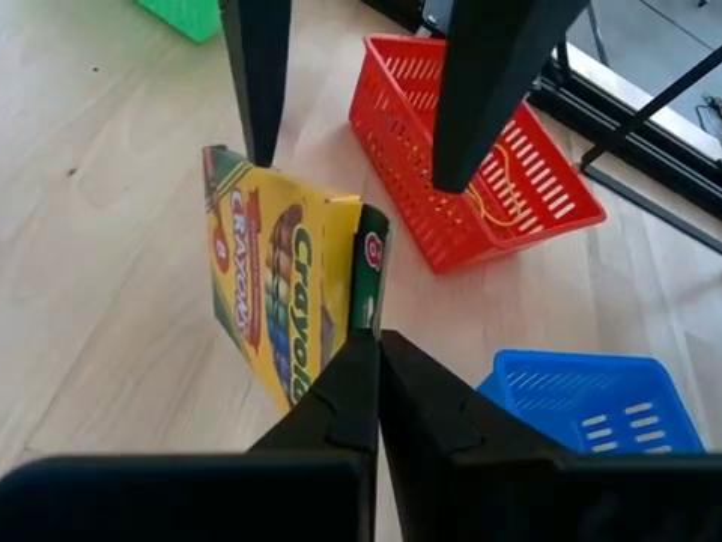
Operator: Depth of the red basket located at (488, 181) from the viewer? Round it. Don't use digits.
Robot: Thirty-six centimetres
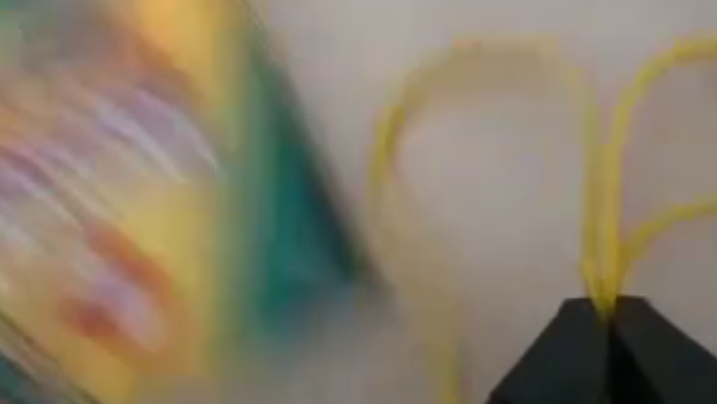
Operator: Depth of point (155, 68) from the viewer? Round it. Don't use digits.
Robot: Sixteen centimetres
